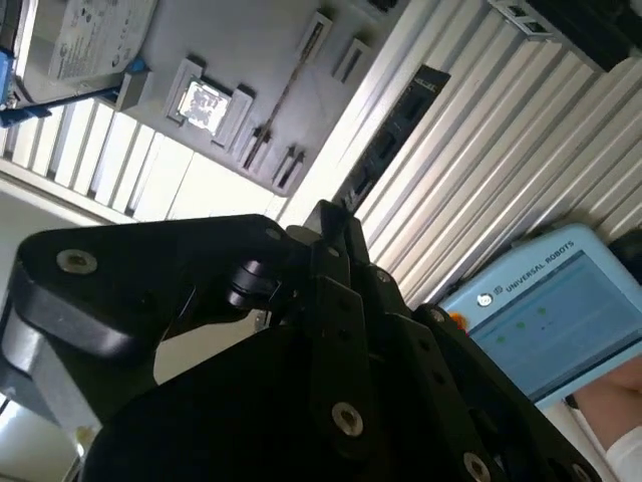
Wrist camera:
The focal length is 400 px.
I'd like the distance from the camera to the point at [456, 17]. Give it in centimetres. It's about 32.7cm away.
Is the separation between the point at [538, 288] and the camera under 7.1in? No
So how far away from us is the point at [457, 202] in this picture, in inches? That's 16.0in.
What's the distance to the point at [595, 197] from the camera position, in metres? It's about 0.405m away.
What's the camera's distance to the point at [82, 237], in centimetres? It's roughly 7.8cm from the lens.
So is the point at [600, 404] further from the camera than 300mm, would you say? Yes
